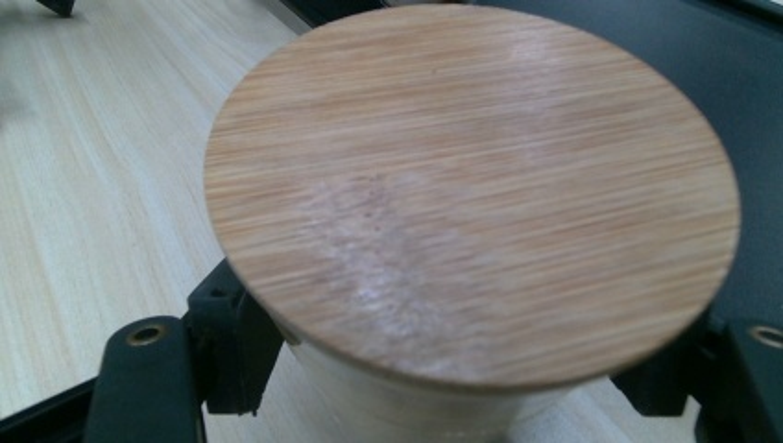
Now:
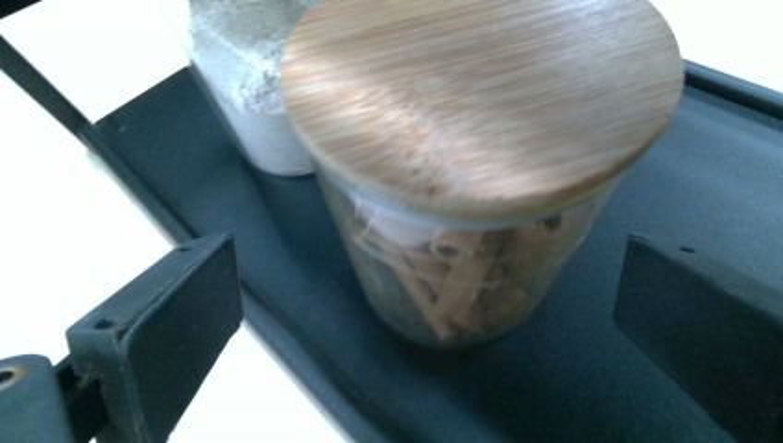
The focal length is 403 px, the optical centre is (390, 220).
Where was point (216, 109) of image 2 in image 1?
out of view
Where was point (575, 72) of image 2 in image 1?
moved
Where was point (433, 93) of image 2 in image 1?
moved
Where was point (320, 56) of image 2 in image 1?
moved
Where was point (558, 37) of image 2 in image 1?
moved
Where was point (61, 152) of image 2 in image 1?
out of view
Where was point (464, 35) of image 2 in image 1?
moved
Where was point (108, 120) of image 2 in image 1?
out of view
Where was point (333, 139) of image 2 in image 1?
moved
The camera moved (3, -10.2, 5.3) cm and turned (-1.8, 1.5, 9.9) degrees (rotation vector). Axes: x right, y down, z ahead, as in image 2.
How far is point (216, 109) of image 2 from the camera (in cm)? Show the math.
Match in image 1: out of view, so can't triangulate
Depth ≈ 15.0 cm
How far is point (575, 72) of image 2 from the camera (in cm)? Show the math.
Match in image 1: it moved, so can't triangulate
Depth ≈ 6.5 cm
